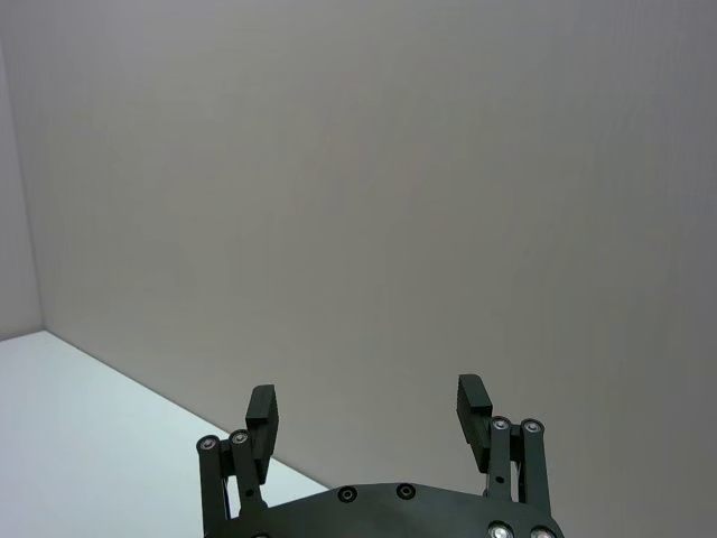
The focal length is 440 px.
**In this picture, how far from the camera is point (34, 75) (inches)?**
22.3

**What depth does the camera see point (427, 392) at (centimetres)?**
32.7

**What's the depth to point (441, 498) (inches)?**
4.2

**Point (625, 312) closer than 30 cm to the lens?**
Yes

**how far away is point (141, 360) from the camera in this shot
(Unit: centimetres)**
55.5

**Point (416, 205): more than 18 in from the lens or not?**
No

